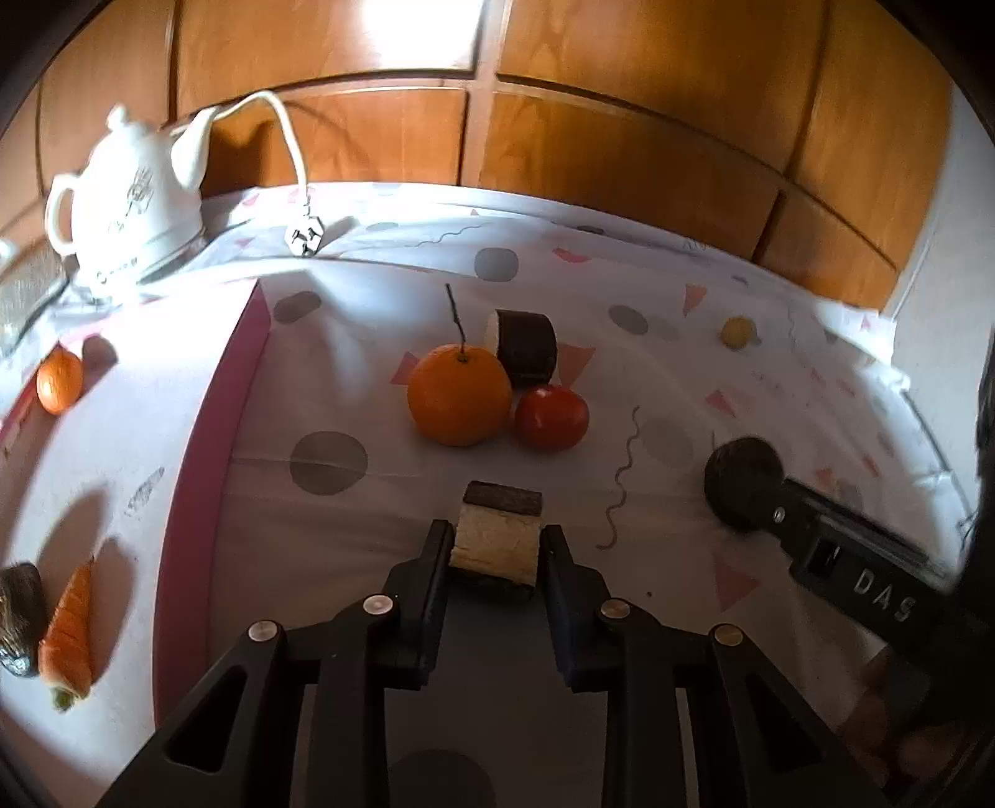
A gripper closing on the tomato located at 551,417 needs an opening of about 31 mm.
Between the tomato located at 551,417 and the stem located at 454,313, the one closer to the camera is the tomato.
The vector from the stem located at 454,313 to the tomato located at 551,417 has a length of 101 mm.
